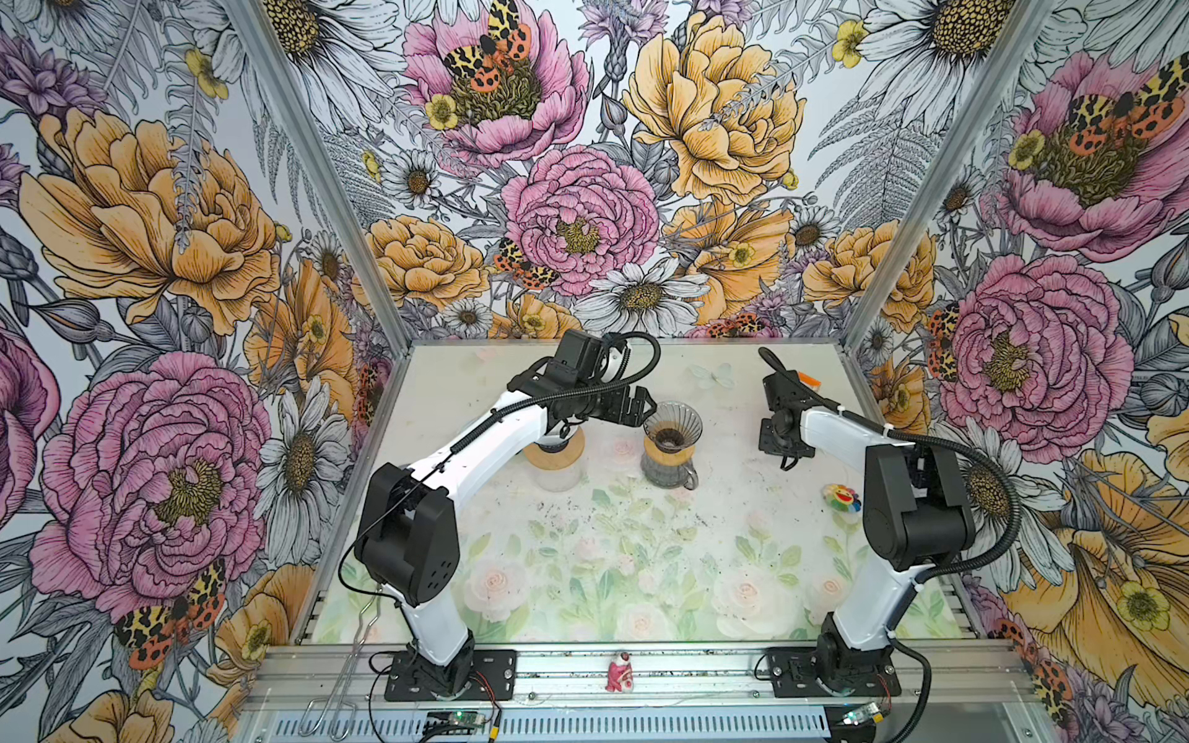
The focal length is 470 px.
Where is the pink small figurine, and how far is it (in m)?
(620, 673), 0.717 m
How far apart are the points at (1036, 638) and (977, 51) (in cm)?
96.0
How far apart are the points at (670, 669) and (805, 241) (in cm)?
90.7
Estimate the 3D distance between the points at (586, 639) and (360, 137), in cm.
99.3
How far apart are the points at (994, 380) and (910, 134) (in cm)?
48.0
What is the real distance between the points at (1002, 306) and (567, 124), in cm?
83.0
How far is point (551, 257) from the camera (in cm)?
108.7
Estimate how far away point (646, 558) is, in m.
0.88
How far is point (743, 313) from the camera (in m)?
1.22
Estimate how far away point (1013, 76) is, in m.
0.77
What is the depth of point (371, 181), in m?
0.95
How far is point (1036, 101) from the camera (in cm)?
73.9
